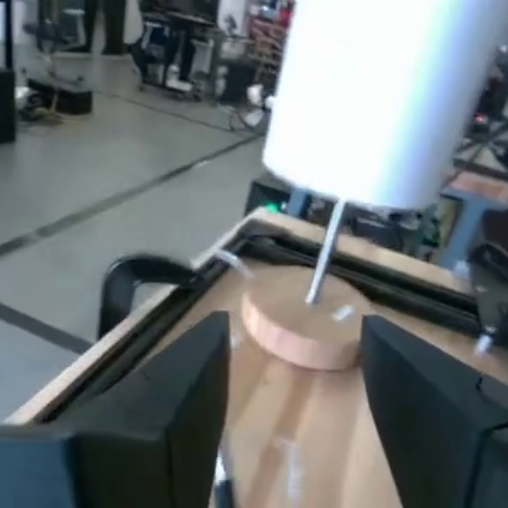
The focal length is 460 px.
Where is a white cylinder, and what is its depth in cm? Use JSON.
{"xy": [381, 92], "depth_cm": 32.7}
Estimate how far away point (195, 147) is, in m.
4.207
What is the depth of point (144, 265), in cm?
45.3
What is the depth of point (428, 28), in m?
0.313
